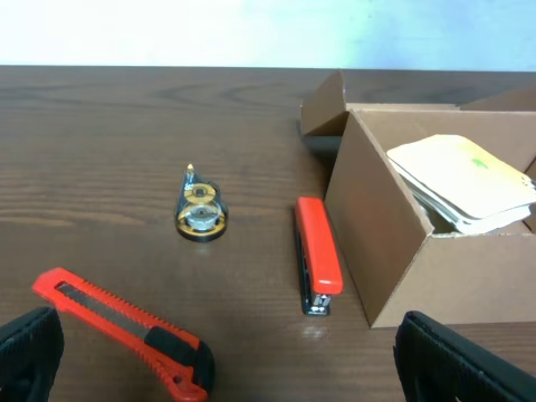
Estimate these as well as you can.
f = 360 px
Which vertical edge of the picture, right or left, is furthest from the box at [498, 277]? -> Left.
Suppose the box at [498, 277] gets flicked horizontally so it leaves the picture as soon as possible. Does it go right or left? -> Right.
